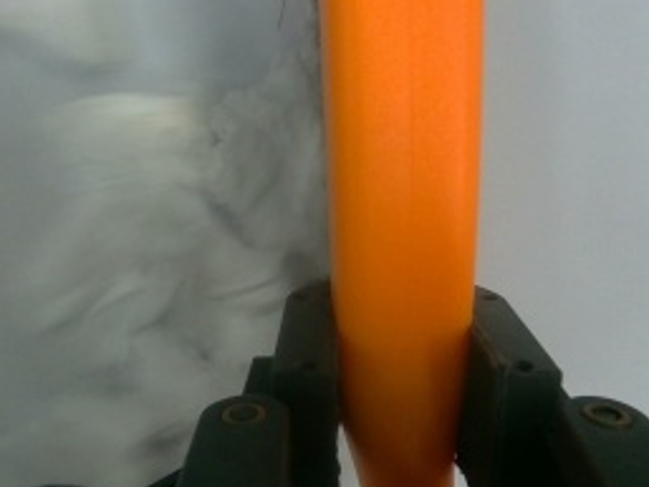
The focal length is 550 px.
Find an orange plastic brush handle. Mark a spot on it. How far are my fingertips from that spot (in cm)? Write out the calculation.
Where the fingertips would meet: pixel (386, 329), depth: about 11.2 cm
Orange plastic brush handle: pixel (400, 39), depth: about 7.4 cm
Ahead = object depth - fingertip depth = 7.4 - 11.2 = -3.8 cm
Right of the fingertips: about -0.1 cm
Down from the fingertips: about -4.1 cm
Straight-line distance = sqrt(ahead^2 + right^2 + down^2) = sqrt((-3.8)^2 + (-0.1)^2 + (-4.1)^2) = 5.6 cm
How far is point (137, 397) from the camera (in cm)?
14.7
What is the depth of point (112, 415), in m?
0.146
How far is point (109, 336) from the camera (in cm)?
14.3
